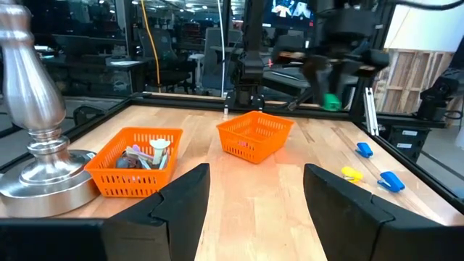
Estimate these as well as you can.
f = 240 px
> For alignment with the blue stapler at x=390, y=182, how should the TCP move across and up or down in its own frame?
269 mm right / 170 mm down
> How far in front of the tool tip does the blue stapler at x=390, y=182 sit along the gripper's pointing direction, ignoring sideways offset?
266 mm
